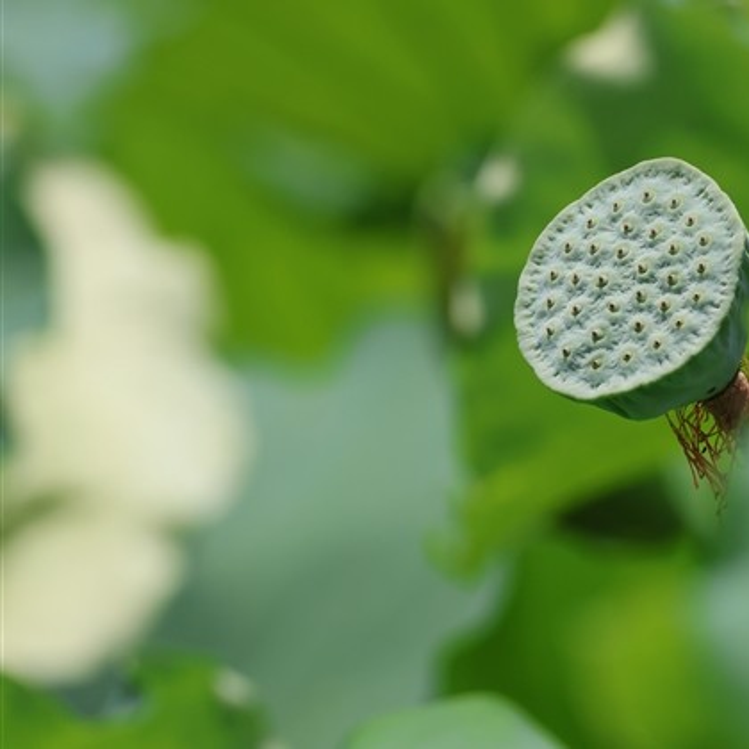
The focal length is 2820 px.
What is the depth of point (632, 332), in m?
0.971
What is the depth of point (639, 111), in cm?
130.7
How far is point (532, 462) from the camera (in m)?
1.340
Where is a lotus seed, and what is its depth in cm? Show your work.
Pixel: (637, 280)
Endpoints: (569, 396), (716, 184)
Apparent size = sqrt((716 - 569)^2 + (396 - 184)^2) = 258 px
Actual size ≈ 9.0 cm
Distance from the camera = focal length * actual size / apparent size = 2820 * 9.0 / 258 = 98.4 cm
